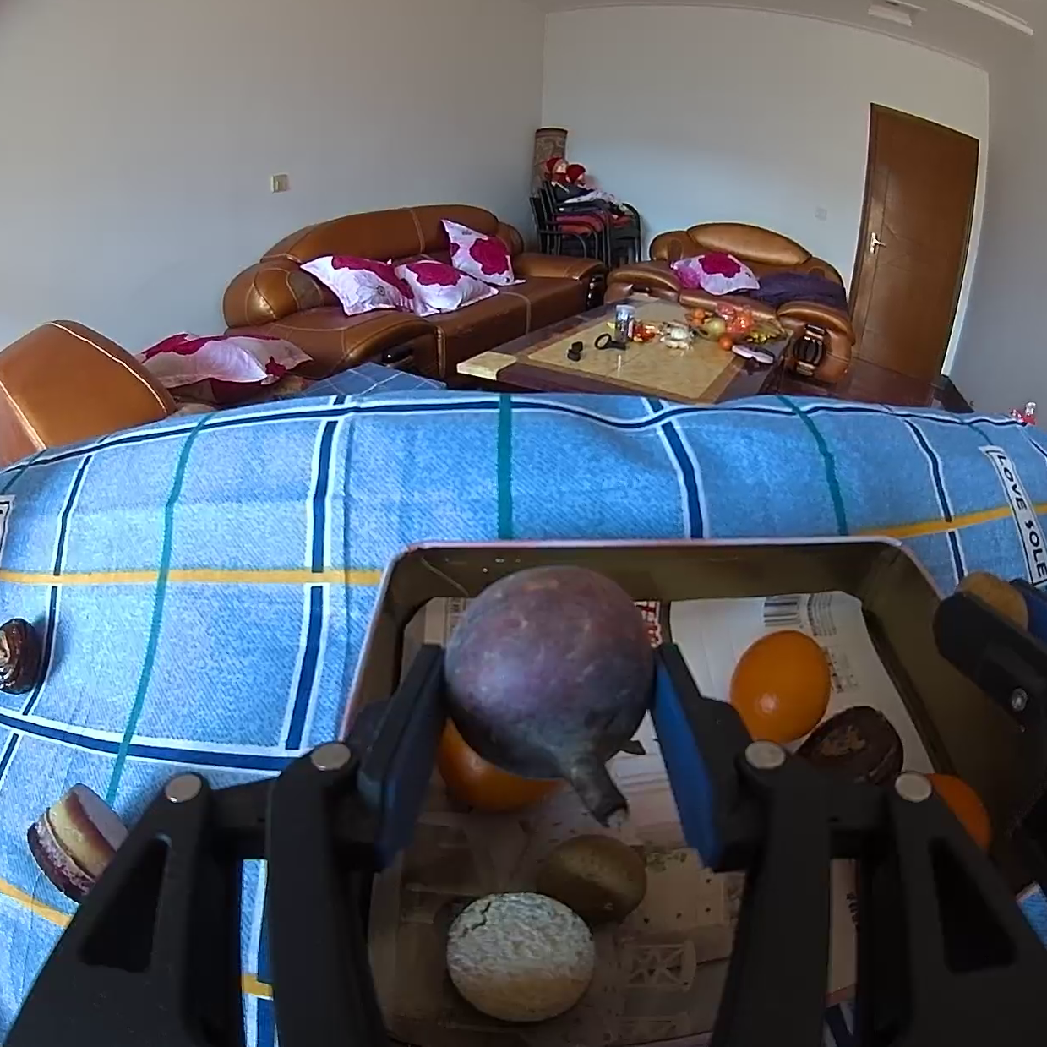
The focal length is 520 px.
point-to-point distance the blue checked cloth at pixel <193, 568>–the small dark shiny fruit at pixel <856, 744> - 260 mm
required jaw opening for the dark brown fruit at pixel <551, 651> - 42 mm
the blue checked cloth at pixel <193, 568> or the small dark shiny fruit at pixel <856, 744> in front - the small dark shiny fruit
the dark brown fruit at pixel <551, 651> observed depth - 95 mm
